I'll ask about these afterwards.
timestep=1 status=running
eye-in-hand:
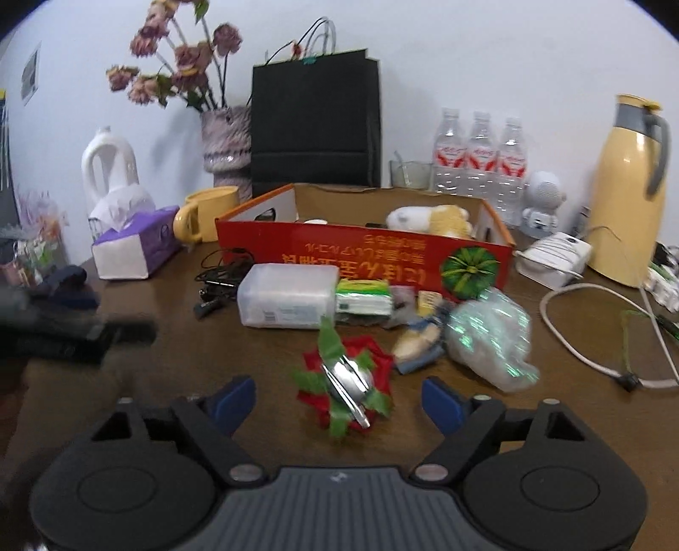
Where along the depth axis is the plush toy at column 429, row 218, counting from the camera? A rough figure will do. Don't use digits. forty-three centimetres
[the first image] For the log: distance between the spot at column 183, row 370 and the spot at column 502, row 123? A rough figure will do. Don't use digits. sixty-six centimetres
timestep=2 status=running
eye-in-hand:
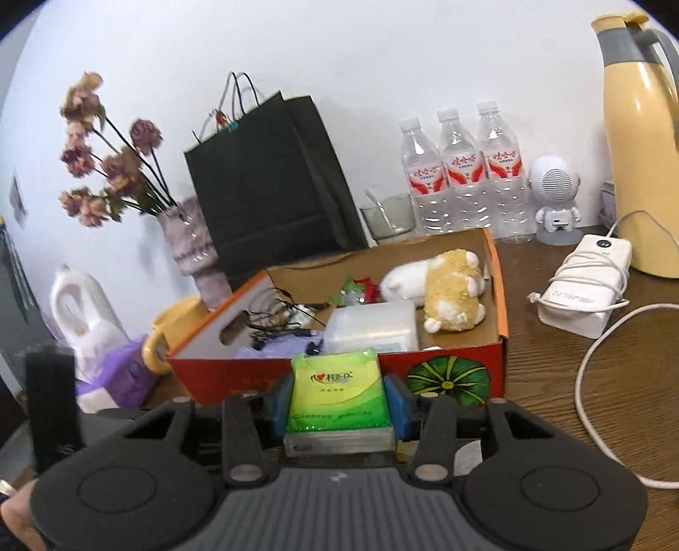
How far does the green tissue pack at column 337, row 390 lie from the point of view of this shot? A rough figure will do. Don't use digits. twelve centimetres
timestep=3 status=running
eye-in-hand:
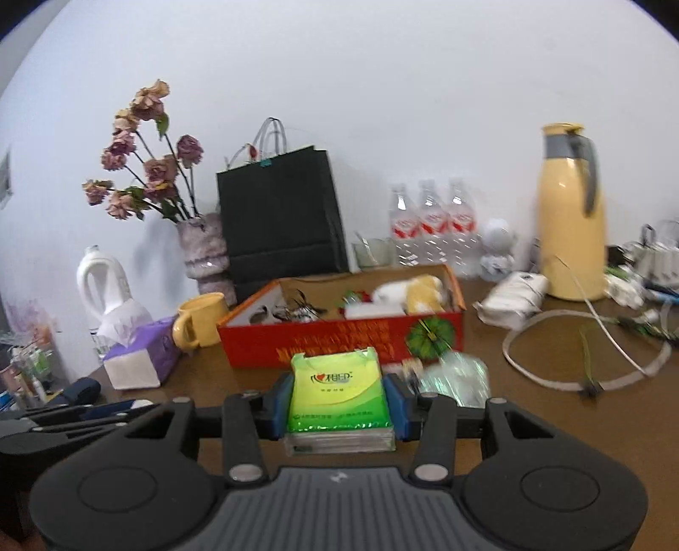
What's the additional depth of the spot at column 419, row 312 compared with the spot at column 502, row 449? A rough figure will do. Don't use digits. thirty-nine centimetres
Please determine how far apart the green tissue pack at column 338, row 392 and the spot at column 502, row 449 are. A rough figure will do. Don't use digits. seven centimetres
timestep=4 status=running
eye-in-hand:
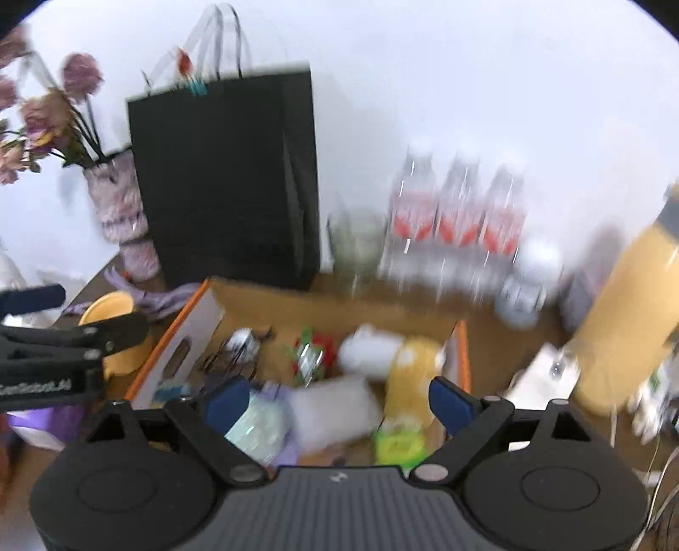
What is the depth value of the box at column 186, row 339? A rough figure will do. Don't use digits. thirty-six centimetres
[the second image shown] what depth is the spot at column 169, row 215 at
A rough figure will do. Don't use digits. fifty-five centimetres
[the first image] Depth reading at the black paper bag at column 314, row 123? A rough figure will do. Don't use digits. fifty-one centimetres
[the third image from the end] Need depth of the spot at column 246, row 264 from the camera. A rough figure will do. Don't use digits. fifty-five centimetres
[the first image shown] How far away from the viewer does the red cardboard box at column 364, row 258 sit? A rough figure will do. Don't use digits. thirty-two centimetres
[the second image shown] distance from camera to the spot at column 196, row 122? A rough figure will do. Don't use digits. fifty-five centimetres
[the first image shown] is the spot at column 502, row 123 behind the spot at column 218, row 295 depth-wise yes
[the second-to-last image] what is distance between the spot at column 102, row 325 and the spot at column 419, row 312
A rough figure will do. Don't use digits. forty-nine centimetres
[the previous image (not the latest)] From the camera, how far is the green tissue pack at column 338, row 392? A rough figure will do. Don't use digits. twelve centimetres
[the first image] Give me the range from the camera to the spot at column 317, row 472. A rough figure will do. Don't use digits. six centimetres
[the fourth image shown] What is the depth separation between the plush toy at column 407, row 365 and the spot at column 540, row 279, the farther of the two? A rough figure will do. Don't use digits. seven centimetres
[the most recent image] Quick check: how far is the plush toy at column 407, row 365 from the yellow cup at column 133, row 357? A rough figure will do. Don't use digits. thirty-five centimetres
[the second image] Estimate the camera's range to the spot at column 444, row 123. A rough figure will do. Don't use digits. forty centimetres
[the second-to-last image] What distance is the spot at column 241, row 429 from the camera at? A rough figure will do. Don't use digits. seven centimetres
